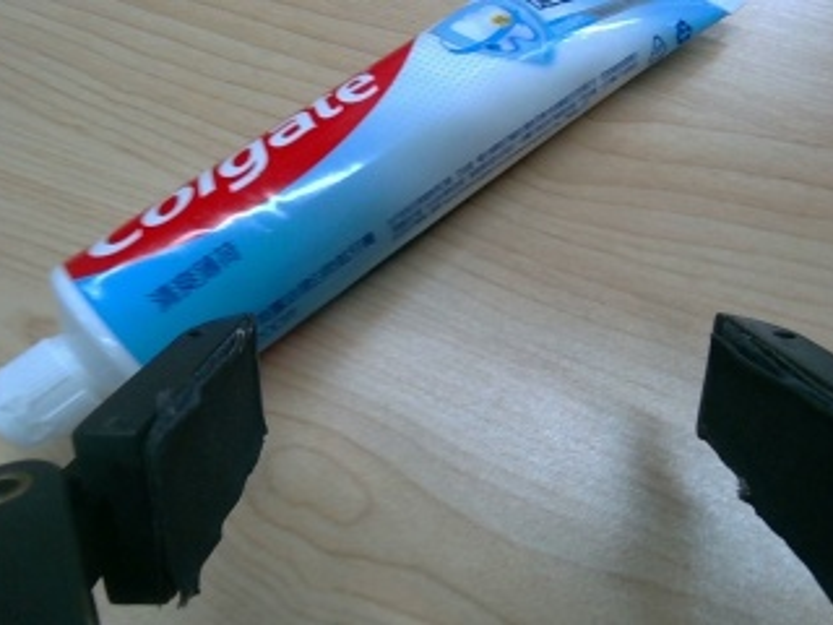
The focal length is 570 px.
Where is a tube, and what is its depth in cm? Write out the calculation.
Pixel: (363, 167)
Edges: (299, 112), (391, 255)
Span in pixels = sqrt((391 - 299)**2 + (255 - 112)**2) = 170 px
True span ~ 3.7 cm
Distance = focal length * true span / span in pixels = 570 * 3.7 / 170 = 12.4 cm
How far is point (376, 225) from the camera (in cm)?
12.4
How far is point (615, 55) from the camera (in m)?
0.147
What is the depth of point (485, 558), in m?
0.112
